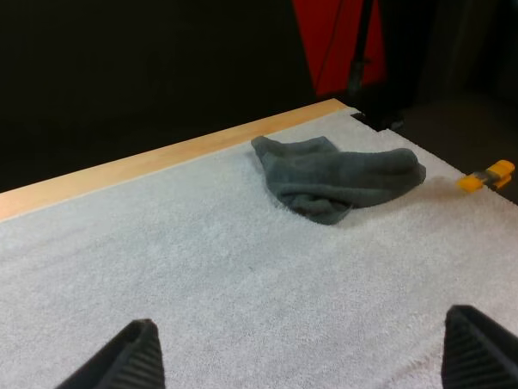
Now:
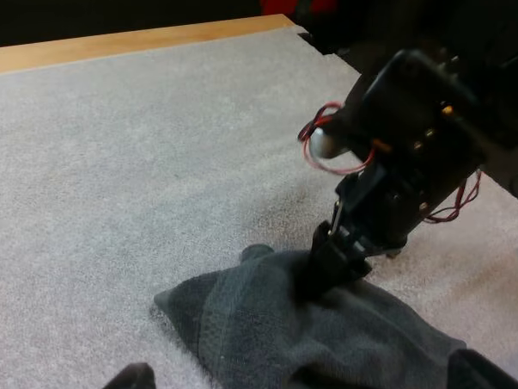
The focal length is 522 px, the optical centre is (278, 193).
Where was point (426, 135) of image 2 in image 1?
moved
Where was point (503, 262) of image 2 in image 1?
out of view
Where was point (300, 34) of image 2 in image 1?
[353, 115]
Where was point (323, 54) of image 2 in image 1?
[377, 131]
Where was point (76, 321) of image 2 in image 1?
out of view
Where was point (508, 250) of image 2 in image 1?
out of view
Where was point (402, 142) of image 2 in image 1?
moved
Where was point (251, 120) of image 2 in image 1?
hidden
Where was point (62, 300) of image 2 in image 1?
out of view
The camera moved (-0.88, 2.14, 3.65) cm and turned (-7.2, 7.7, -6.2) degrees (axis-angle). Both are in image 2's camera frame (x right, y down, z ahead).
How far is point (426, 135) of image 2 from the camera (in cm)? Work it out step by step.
In image 1: it moved, so can't triangulate
Estimated depth ≈ 37.0 cm
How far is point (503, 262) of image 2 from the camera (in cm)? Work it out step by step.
In image 1: out of view, so can't triangulate
Estimated depth ≈ 60.2 cm
